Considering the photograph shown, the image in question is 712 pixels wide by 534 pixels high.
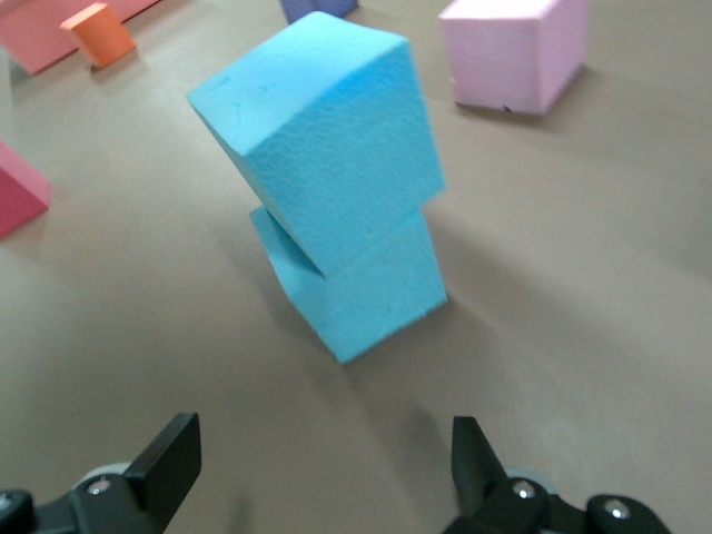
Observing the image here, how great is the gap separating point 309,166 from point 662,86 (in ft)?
0.788

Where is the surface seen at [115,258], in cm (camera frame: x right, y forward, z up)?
(-18.4, 32.2, 0.8)

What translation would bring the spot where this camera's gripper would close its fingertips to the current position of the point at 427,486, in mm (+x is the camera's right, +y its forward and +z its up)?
(37, -2, -23)

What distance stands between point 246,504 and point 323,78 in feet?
0.549

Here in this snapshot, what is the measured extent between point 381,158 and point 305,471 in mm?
131

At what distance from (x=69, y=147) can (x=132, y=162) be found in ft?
0.463

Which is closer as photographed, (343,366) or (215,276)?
(343,366)

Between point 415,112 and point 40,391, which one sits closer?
point 415,112

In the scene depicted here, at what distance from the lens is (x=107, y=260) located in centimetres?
32.5

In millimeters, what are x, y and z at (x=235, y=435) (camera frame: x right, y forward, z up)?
(-58, 201, -78)

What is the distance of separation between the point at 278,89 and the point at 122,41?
0.665 m

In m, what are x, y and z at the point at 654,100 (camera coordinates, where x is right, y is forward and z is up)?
(0.171, 0.246, 0.097)

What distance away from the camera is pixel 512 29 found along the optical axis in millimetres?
242

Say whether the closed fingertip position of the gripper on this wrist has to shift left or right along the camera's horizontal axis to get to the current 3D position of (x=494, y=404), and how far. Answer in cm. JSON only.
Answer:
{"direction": "right", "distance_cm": 6.5}

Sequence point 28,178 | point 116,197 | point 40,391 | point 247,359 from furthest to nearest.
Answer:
1. point 28,178
2. point 116,197
3. point 40,391
4. point 247,359

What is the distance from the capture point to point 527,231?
21.8 cm

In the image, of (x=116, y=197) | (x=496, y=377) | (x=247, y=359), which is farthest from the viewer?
(x=116, y=197)

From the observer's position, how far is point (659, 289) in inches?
7.03

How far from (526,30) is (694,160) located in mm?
111

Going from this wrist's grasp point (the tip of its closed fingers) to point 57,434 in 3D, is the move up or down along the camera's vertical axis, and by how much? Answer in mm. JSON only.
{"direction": "down", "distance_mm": 32}

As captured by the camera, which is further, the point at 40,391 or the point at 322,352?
the point at 40,391

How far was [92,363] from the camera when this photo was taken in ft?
0.858

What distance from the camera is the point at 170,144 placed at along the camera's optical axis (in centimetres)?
41.1

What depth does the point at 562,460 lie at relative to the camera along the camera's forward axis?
0.153 metres

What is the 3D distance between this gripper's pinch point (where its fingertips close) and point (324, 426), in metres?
0.028

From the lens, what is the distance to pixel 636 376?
161mm

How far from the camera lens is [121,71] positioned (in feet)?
1.968
